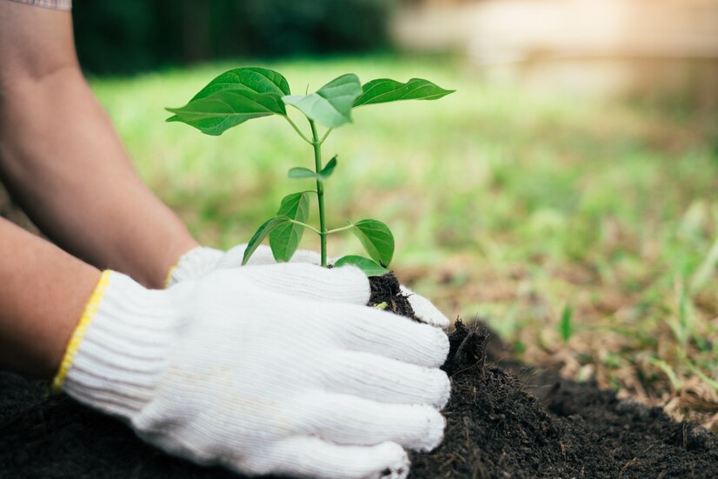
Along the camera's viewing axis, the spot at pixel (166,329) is 0.558 m out.
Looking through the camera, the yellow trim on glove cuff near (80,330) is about 0.545 m away.
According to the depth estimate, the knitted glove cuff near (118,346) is 0.544 m from the camera.
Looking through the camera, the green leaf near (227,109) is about 0.565 m away.
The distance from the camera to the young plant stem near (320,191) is 0.598 m.
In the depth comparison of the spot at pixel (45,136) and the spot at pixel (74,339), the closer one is the spot at pixel (74,339).
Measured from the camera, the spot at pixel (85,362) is 0.542 m away.
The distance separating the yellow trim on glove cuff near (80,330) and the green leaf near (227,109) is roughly 0.154 m.
